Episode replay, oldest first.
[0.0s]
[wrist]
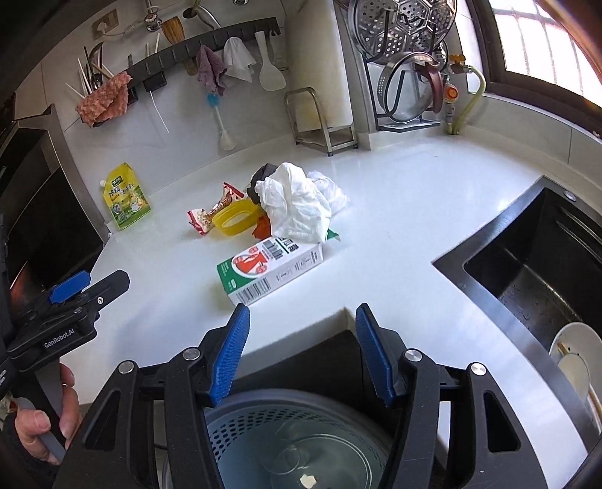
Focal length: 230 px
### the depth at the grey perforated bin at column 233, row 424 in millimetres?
227 mm

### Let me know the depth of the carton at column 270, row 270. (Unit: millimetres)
208 mm

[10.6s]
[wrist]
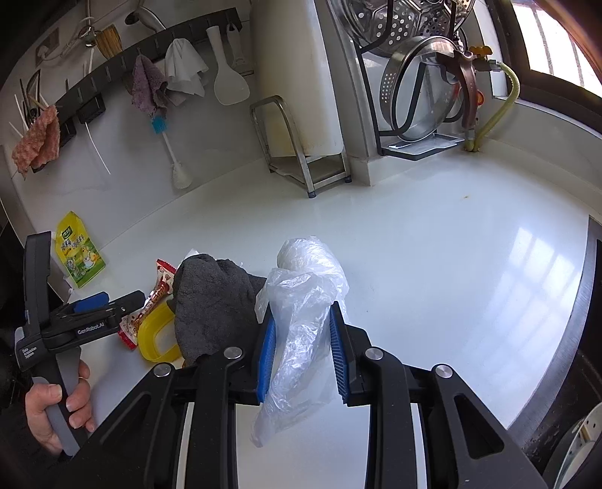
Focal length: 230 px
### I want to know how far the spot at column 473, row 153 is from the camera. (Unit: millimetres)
363 mm

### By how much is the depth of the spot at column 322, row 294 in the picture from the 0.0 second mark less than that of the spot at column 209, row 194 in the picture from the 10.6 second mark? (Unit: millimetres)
281 mm

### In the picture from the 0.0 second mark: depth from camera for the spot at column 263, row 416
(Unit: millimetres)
237 mm

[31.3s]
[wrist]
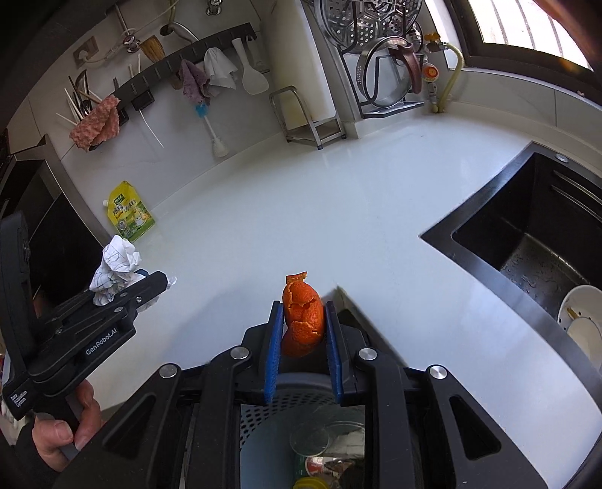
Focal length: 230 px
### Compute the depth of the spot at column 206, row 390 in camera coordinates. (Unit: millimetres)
56 mm

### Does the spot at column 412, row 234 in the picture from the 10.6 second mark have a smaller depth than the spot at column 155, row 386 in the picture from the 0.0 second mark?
no

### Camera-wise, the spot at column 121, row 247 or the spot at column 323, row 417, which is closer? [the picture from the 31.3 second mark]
the spot at column 121, row 247

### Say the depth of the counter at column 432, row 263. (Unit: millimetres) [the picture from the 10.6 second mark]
195 mm

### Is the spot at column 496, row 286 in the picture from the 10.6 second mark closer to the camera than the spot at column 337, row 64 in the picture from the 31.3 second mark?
yes

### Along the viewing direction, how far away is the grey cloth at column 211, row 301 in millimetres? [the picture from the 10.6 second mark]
167 mm

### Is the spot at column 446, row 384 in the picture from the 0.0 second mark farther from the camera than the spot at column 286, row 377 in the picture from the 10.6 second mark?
no

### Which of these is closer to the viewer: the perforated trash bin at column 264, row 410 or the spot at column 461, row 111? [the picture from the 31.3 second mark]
the perforated trash bin at column 264, row 410

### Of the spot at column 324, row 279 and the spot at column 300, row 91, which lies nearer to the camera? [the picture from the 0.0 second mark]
the spot at column 324, row 279

